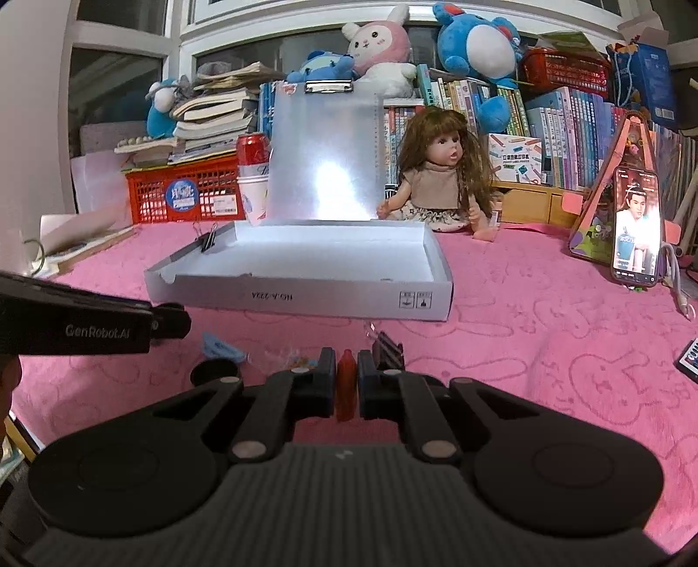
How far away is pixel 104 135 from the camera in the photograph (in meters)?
0.602

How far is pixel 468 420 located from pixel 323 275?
11.71 inches

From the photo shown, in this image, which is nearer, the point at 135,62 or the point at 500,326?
the point at 500,326

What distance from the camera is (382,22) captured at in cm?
59.8

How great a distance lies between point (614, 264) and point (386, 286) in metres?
0.337

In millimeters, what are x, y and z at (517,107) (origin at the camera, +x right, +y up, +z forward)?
(373, 369, 562)

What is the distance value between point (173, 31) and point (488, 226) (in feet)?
3.531

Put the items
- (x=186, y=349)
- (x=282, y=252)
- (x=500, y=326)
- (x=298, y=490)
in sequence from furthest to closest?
(x=282, y=252)
(x=500, y=326)
(x=186, y=349)
(x=298, y=490)

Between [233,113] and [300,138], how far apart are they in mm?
167

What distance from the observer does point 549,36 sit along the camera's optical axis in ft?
1.319

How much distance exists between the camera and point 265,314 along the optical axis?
0.283 m

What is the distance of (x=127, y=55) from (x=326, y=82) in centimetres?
63.1

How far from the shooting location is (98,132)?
1.915ft

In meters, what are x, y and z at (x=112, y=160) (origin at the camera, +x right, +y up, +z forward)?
(-0.596, 0.300, 0.635)

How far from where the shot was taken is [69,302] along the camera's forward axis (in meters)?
0.083

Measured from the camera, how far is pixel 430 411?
7.0 centimetres

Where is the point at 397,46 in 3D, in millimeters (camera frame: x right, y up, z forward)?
(117, 524, 593)

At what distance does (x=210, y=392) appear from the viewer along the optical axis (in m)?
0.079

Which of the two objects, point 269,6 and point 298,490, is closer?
point 298,490

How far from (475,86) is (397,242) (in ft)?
1.411

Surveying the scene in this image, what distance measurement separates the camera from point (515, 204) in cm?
57.8

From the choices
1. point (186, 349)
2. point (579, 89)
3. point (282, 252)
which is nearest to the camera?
point (186, 349)
